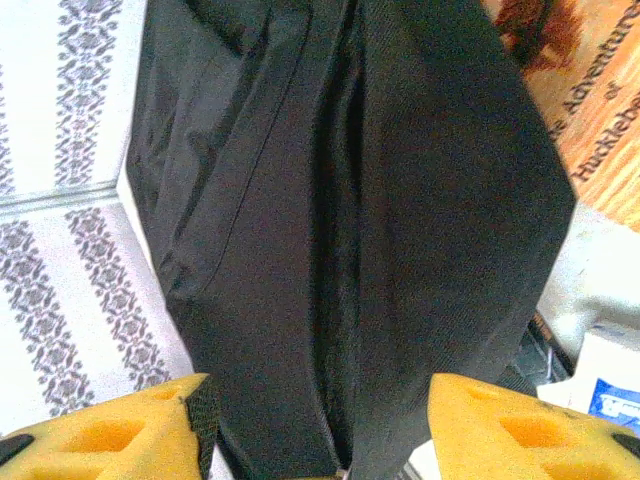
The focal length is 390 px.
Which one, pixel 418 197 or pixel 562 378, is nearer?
pixel 418 197

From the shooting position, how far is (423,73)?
5.38 inches

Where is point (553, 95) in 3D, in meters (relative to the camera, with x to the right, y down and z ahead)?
(0.120, -0.077, 0.201)

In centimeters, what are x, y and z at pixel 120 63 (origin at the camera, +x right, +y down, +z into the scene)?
(-30.0, -27.2, 58.6)

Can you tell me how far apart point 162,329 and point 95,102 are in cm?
45.1

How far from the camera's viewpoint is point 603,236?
0.219m

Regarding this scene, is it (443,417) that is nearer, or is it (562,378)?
(443,417)

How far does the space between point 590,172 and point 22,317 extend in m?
0.861

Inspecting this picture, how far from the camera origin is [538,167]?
0.469ft

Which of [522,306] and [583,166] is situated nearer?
[522,306]

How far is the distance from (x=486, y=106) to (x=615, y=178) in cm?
10.1

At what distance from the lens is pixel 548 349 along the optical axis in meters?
0.247

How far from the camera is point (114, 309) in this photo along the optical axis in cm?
78.9

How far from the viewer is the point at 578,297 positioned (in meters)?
0.237

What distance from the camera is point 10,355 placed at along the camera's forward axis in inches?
26.51

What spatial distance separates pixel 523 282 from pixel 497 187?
0.038 meters

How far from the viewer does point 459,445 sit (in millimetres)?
73
